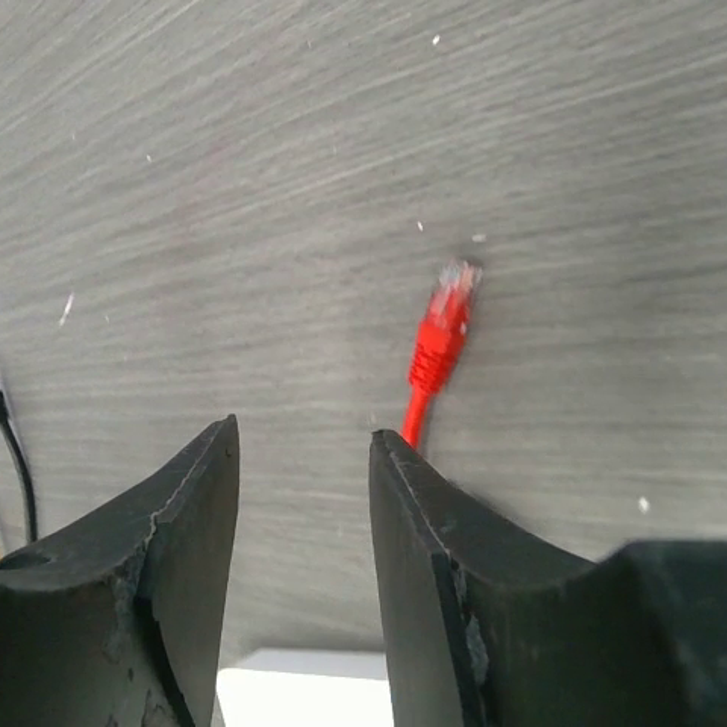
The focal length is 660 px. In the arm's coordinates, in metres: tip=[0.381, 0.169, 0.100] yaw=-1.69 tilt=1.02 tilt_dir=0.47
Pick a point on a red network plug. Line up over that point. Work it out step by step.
Red network plug: at (439, 326)
Where the gripper would land: (474, 401)
Gap right in the image ≈ -0.008 m
Gap up in the image ≈ 0.024 m
Image right, in the arm's axes = (cos(yaw), sin(yaw)) = (cos(-1.69), sin(-1.69)) = (-0.119, -0.993)
Image up, in the arm's axes = (-sin(yaw), cos(yaw)) = (0.993, -0.119)
Move = gap right × image right + gap up × image up = -0.008 × (-0.119, -0.993) + 0.024 × (0.993, -0.119) = (0.025, 0.005) m
New position = tip + move = (0.381, 0.169) + (0.025, 0.005) = (0.406, 0.174) m
Distance to move = √(0.025² + 0.005²) = 0.025 m
Lined up before moving (within 0.02 m)? 0.025 ≥ 0.02, so no
